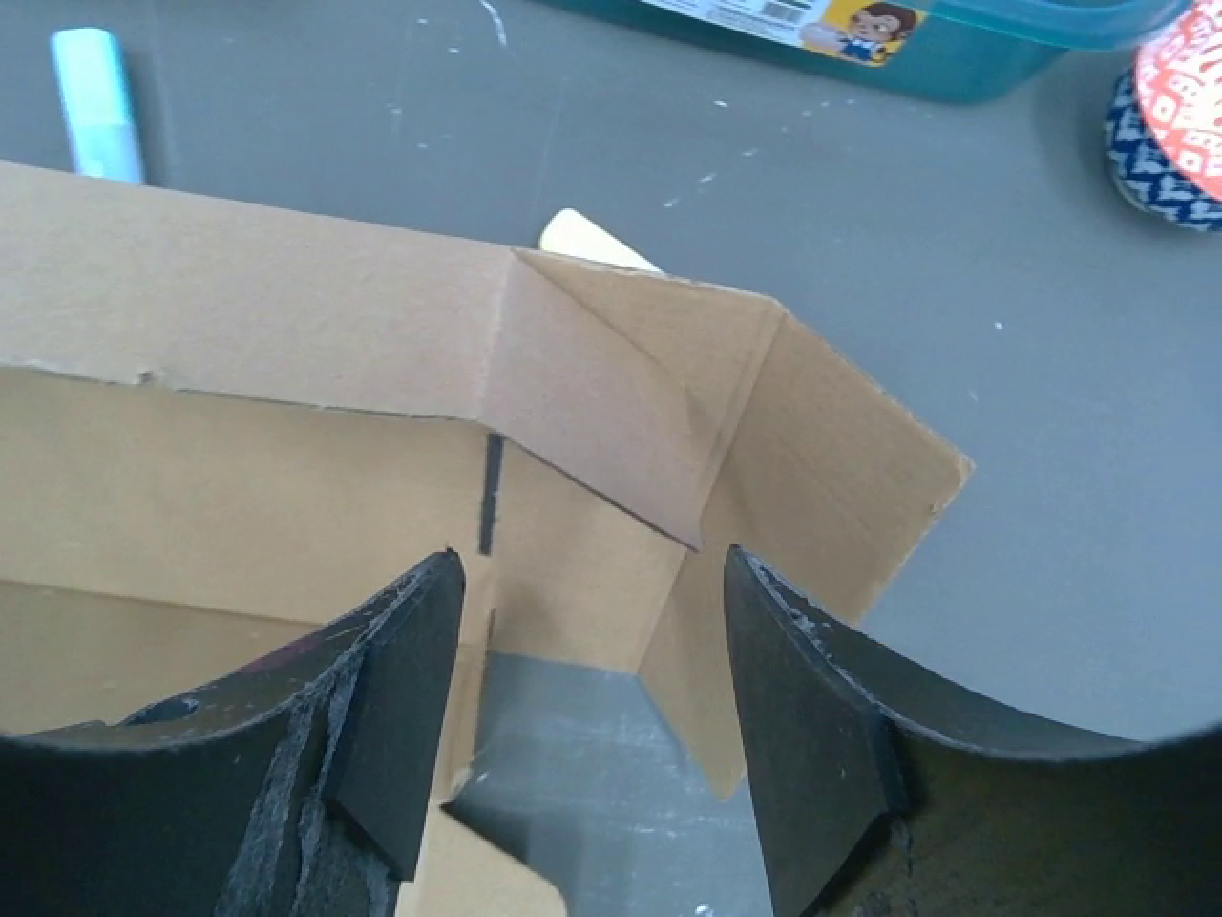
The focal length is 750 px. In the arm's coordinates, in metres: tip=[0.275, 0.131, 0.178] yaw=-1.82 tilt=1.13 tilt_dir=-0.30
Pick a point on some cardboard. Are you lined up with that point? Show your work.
Cardboard: pixel (308, 402)
Spot straight below the gripper: (556, 608)
Error right in the image ≈ -0.056 m
Error up in the image ≈ 0.029 m
Image right, in the arm's axes = (cos(yaw), sin(yaw)) = (cos(-1.82), sin(-1.82)) = (-0.247, -0.969)
Image up, in the arm's axes = (-sin(yaw), cos(yaw)) = (0.969, -0.247)
Move = error right * image right + error up * image up = -0.056 * (-0.247, -0.969) + 0.029 * (0.969, -0.247) = (0.042, 0.047) m
Target = tip + move = (0.275, 0.131) + (0.042, 0.047) = (0.317, 0.178) m
Length of the move = sqrt(0.042^2 + 0.047^2) = 0.063 m
Lined up (within 0.02 m)? 0.063 >= 0.02, so no
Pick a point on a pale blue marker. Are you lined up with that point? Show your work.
Pale blue marker: pixel (86, 56)
Spot straight below the gripper: (556, 608)
Error right in the image ≈ -0.201 m
Error up in the image ≈ 0.222 m
Image right, in the arm's axes = (cos(yaw), sin(yaw)) = (cos(-1.82), sin(-1.82)) = (-0.247, -0.969)
Image up, in the arm's axes = (-sin(yaw), cos(yaw)) = (0.969, -0.247)
Move = error right * image right + error up * image up = -0.201 * (-0.247, -0.969) + 0.222 * (0.969, -0.247) = (0.265, 0.140) m
Target = tip + move = (0.275, 0.131) + (0.265, 0.140) = (0.540, 0.271) m
Length of the move = sqrt(0.265^2 + 0.140^2) = 0.300 m
Lined up (within 0.02 m)? 0.300 >= 0.02, so no
